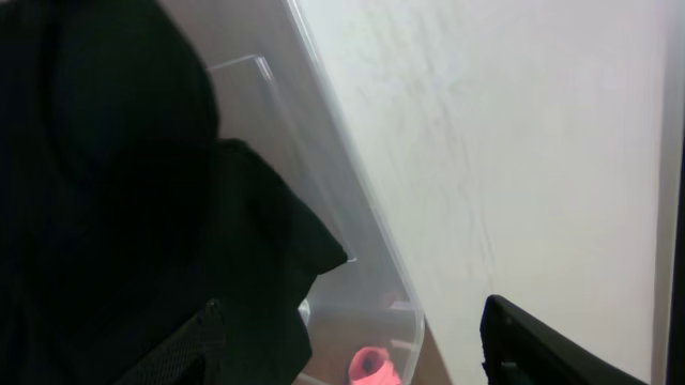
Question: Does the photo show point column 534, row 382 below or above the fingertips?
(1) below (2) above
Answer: 1

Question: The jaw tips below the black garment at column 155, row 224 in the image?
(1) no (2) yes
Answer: 2

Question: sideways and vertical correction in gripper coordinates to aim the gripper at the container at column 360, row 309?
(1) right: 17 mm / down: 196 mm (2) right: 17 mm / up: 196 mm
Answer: 1

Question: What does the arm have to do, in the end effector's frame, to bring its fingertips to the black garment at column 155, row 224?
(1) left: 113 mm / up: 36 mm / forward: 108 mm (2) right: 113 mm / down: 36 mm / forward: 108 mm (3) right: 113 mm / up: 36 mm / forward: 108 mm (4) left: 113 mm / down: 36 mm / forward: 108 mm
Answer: 4

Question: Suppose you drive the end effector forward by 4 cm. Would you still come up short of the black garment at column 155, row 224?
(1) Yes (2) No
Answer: 1

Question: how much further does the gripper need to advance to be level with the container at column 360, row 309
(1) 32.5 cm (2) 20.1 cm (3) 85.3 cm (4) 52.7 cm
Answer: 2

